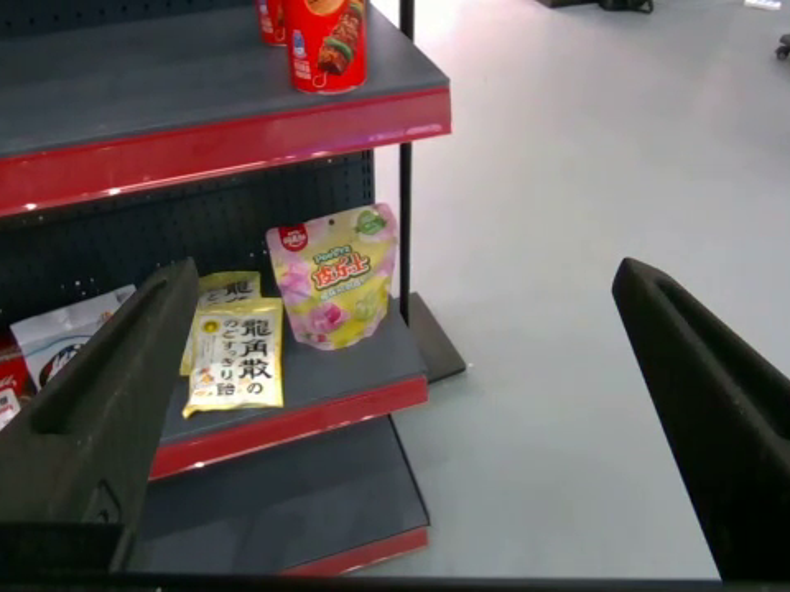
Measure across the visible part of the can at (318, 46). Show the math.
Physical size: about 6.3 cm
Edge pixels: (288, 46), (366, 46)
Size in the image = 366 - 288 = 78 px
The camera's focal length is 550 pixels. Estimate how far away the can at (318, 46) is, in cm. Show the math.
Distance from the camera = focal length * physical size / size in the image = 550 * 6.3 / 78 = 44.4 cm
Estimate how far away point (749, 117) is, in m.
2.459
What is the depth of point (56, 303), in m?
0.866
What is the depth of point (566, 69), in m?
2.806
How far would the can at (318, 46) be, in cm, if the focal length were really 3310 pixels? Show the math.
Distance from the camera = focal length * physical size / size in the image = 3310 * 6.3 / 78 = 267.3 cm
